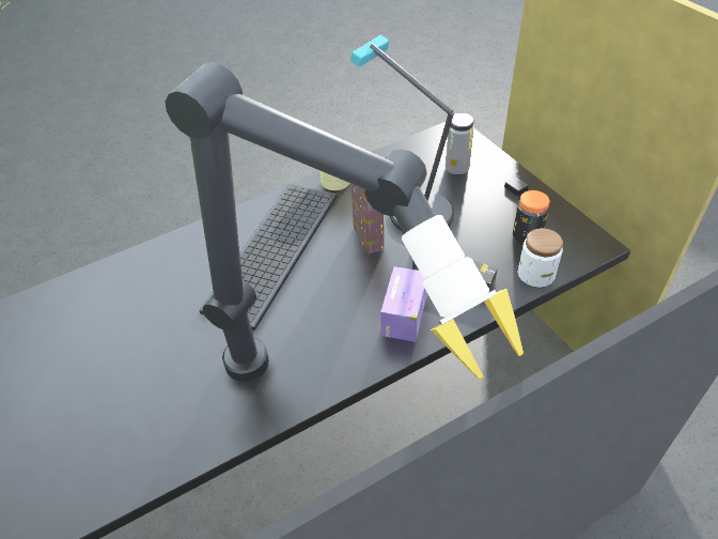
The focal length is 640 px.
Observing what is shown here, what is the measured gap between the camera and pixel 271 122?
0.79m

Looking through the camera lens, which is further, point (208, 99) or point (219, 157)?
point (219, 157)

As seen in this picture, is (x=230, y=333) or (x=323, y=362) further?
(x=323, y=362)

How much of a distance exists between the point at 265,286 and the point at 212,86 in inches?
25.70

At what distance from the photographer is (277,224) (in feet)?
4.84

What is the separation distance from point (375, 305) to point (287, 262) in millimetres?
221

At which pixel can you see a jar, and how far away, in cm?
(540,257), 127.3 cm

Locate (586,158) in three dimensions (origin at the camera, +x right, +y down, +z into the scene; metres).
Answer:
(0.590, -0.288, 1.678)

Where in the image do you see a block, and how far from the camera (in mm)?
[516, 186], 1528 mm

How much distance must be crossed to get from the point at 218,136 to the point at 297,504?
1.27 m

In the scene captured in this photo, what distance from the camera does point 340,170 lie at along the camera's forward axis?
84.2 centimetres

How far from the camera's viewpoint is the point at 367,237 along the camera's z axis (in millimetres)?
1381

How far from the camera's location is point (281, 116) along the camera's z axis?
799 mm

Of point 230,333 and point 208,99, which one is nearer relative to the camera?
point 208,99

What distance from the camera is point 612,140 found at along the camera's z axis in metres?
1.57

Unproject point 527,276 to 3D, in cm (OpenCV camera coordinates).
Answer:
(34.5, 1.4, 132.2)

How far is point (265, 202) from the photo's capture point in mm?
1553

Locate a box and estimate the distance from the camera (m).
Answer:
(403, 305), 1.219 m

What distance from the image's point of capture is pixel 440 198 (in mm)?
1511

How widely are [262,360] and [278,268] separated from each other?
252 millimetres
